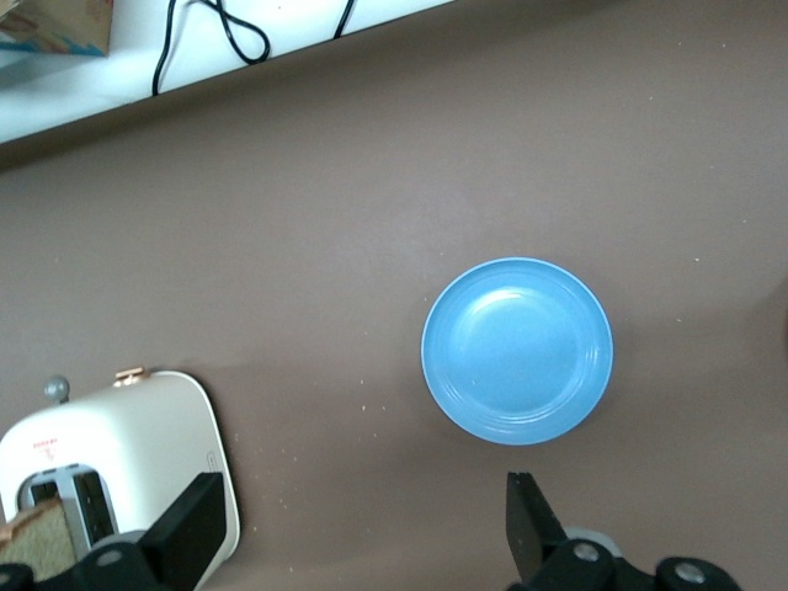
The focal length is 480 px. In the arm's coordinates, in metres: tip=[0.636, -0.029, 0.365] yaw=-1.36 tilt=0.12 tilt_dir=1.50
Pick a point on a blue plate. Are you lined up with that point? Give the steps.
Blue plate: at (518, 341)
Spot straight below the gripper: (428, 340)
Offset right in the picture: about 0.097 m
Offset up in the picture: about -0.004 m
Picture right, in the arm's axes = (cos(yaw), sin(yaw)) = (cos(-1.36), sin(-1.36)) = (0.209, -0.978)
Picture up, in the arm's axes = (-sin(yaw), cos(yaw)) = (0.978, 0.209)
Move = offset right * picture right + offset up * picture up = 0.097 * (0.209, -0.978) + (-0.004) * (0.978, 0.209) = (0.016, -0.096) m
Target = tip + move = (0.636, -0.029) + (0.016, -0.096) = (0.652, -0.125) m
Length of the move = sqrt(0.016^2 + (-0.096)^2) = 0.097 m
Lined up (within 0.02 m)? 0.097 >= 0.02, so no
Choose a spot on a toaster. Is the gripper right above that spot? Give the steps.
Toaster: at (118, 450)
Spot straight below the gripper: (428, 340)
Offset right in the picture: about -0.265 m
Offset up in the picture: about -0.076 m
Picture right, in the arm's axes = (cos(yaw), sin(yaw)) = (cos(-1.36), sin(-1.36)) = (0.209, -0.978)
Picture up, in the arm's axes = (-sin(yaw), cos(yaw)) = (0.978, 0.209)
Move = offset right * picture right + offset up * picture up = -0.265 * (0.209, -0.978) + (-0.076) * (0.978, 0.209) = (-0.130, 0.243) m
Target = tip + move = (0.636, -0.029) + (-0.130, 0.243) = (0.506, 0.214) m
Length of the move = sqrt((-0.130)^2 + 0.243^2) = 0.276 m
Lined up (within 0.02 m)? 0.276 >= 0.02, so no
